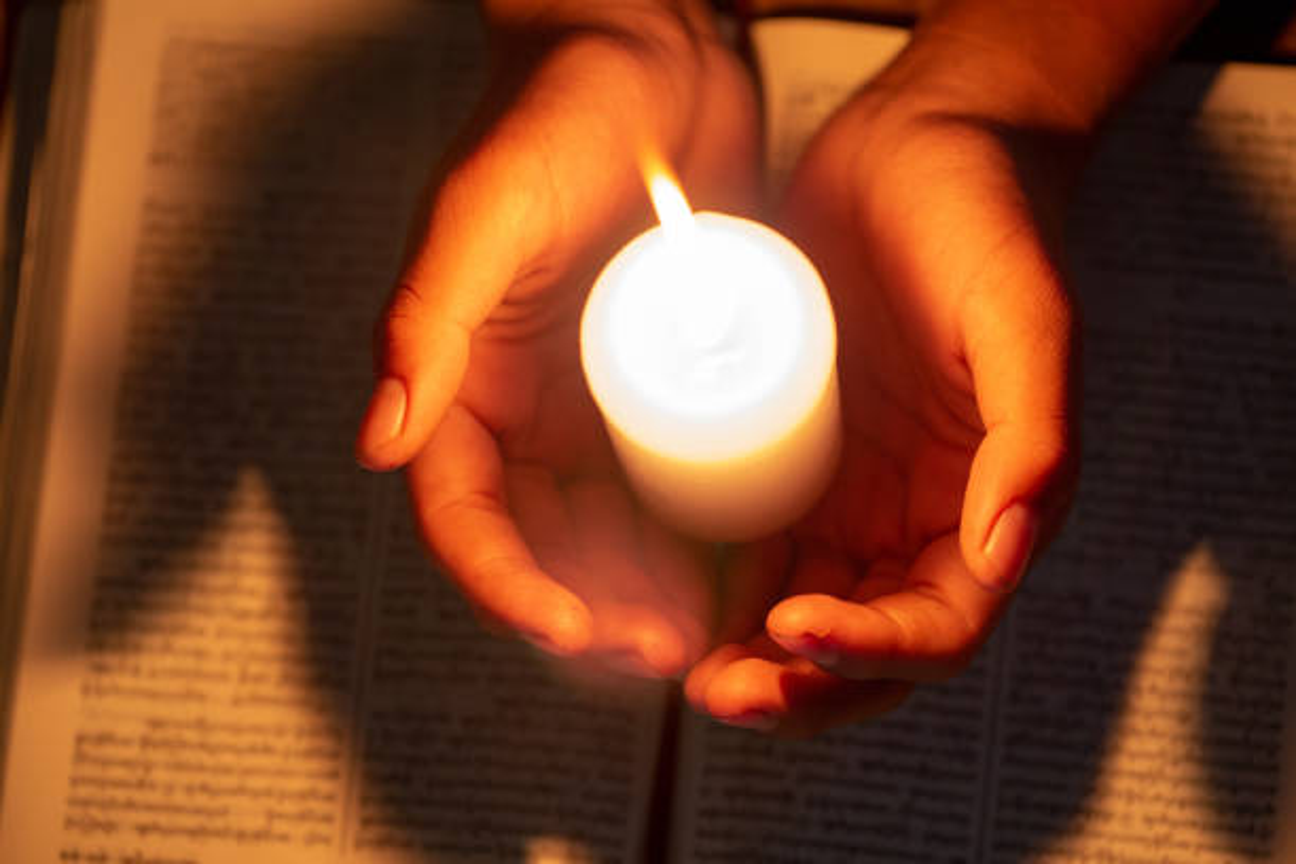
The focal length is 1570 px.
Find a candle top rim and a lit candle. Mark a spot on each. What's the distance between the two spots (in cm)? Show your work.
Candle top rim: pixel (771, 356), depth ≈ 29.2 cm
Lit candle: pixel (716, 371), depth ≈ 29.1 cm
Offset across the image ≈ 1.1 cm
Depth offset = 29.2 - 29.1 = 0.1 cm
Total distance = √(offset across the image² + depth offset²) = √(1.1² + 0.1²) = 1.1 cm
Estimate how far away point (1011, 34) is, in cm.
39.2
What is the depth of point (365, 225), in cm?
41.9
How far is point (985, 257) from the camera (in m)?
0.330
